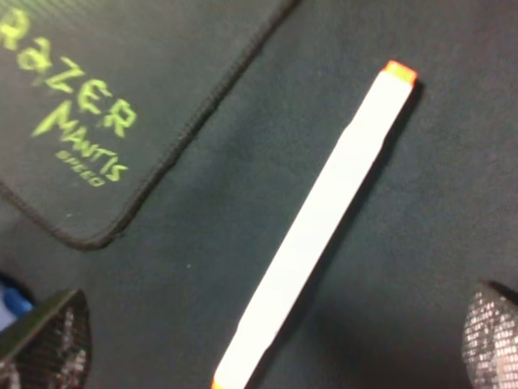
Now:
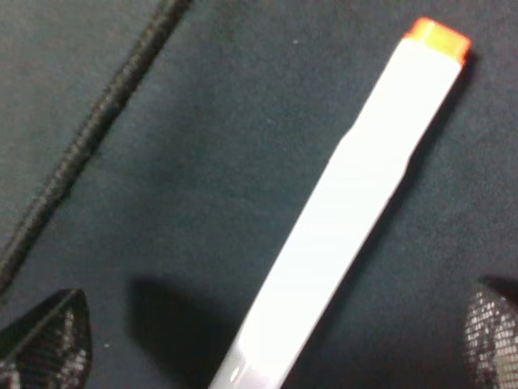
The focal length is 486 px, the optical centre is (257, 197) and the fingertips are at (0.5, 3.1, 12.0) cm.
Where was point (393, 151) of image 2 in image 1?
[371, 142]
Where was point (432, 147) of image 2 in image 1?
[397, 136]
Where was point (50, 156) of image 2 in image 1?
[169, 137]
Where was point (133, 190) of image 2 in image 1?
[216, 160]
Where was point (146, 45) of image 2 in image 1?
[233, 73]
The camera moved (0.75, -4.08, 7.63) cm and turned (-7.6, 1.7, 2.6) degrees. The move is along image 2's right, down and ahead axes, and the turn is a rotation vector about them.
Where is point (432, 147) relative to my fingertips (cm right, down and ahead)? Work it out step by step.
In image 1: (397, 136)
Lens distortion: small
Without the rotation = (397, 136) rotated by (7.6, -1.7, -2.6) degrees = (381, 64)
Disparity in y = 64 - 147 = -83 px
Pixels from centre = 64 - 197 = -133 px
Depth = (focal length * move down - pixels from centre * move ahead) / disparity = (486 * (-4.08) - (-133) * 7.63) / (-83) = (-1982.88 - (-1014.79)) / (-83) = -968.09 / (-83) = 11.7 cm
Right of the camera = (x - centre x) * depth / focal length = (432 - 257) * 11.7 / 486 = 4.2 cm
Down from the camera = (y - centre y) * depth / focal length = (147 - 197) * 11.7 / 486 = -1.2 cm
Offset = (right, down, depth) - fingertips = (4.2, -1.2, 11.7) - (0.5, 3.1, 12.0) = (3.7, -4.3, -0.3) cm
If I closed now, would that point be between the fingertips? no
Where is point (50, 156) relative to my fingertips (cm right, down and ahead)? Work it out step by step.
In image 1: (169, 137)
Lens distortion: small
Without the rotation = (169, 137) rotated by (7.6, -1.7, -2.6) degrees = (147, 74)
Disparity in x = 147 - 50 = 97 px
Pixels from centre = 147 - 257 = -110 px
Depth = (focal length * move right - pixels from centre * move ahead) / disparity = (486 * 0.75 - (-110) * 7.63) / 97 = (364.5 - (-839.3)) / 97 = 1203.8 / 97 = 12.4 cm
Right of the camera = (x - centre x) * depth / focal length = (50 - 257) * 12.4 / 486 = -5.3 cm
Down from the camera = (y - centre y) * depth / focal length = (156 - 197) * 12.4 / 486 = -1.0 cm
Offset = (right, down, depth) - fingertips = (-5.3, -1.0, 12.4) - (0.5, 3.1, 12.0) = (-5.8, -4.1, 0.4) cm
If I closed now, would that point be between the fingertips? no
